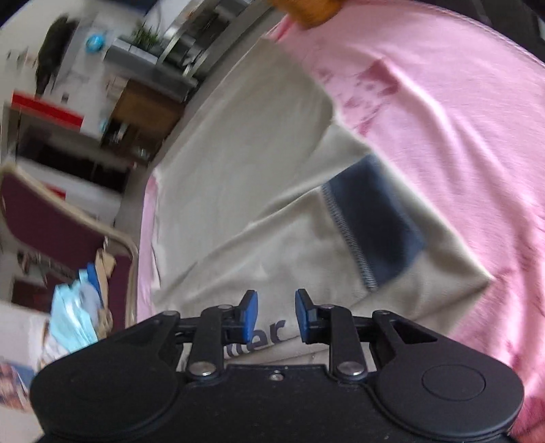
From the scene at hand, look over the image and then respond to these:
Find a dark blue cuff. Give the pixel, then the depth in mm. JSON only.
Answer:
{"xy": [374, 218], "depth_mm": 151}

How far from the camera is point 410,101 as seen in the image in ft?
0.521

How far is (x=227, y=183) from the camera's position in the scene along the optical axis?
29.7 cm

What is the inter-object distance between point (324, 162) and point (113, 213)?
12.400ft

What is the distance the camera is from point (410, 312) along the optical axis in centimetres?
12.6

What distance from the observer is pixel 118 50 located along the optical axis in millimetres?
1332

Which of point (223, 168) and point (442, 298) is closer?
point (442, 298)

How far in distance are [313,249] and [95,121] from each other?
290.2 cm

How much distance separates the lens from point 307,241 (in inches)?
7.47

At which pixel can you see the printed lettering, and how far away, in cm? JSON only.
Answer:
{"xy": [262, 339], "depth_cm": 19.0}

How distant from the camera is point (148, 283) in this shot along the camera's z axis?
16.01 inches

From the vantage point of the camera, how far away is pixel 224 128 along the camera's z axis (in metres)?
0.351

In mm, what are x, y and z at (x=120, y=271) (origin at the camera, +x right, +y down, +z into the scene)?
(-371, 84, 514)

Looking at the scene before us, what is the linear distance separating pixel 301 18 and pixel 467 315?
0.404 meters

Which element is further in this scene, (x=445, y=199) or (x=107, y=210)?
(x=107, y=210)

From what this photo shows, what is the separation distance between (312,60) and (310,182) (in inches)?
7.17

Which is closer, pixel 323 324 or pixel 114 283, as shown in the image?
pixel 323 324

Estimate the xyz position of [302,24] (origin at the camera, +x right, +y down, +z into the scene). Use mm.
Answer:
(37, -321, 285)

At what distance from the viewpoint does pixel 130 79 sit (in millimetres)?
1589
